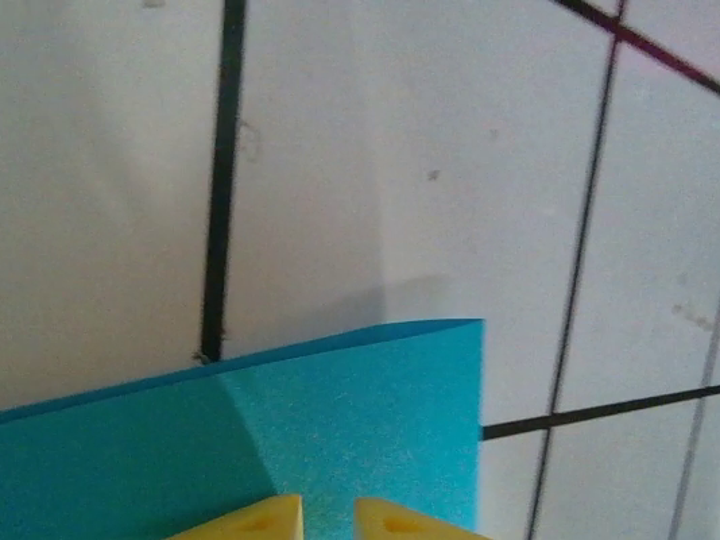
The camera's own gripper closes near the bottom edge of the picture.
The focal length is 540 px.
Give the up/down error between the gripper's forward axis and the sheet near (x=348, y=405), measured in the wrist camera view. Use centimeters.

Nudge it 1.5 centimetres up.

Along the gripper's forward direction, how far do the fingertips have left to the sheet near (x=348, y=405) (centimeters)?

1.4 centimetres more.

